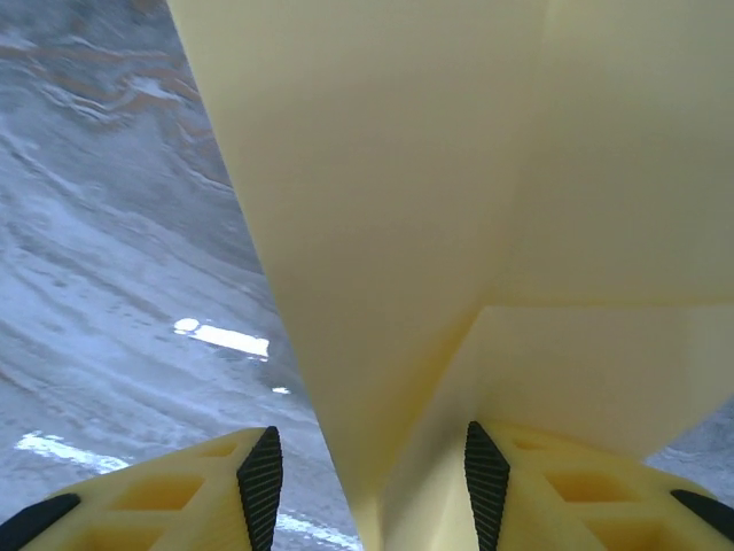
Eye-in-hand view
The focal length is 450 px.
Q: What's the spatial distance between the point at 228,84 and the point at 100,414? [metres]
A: 0.091m
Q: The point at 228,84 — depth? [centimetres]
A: 9.3cm
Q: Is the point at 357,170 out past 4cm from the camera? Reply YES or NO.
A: YES
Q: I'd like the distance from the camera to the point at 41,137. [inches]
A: 3.9in
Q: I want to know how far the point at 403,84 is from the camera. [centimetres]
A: 8.8cm
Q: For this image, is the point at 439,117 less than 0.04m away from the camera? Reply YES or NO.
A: NO
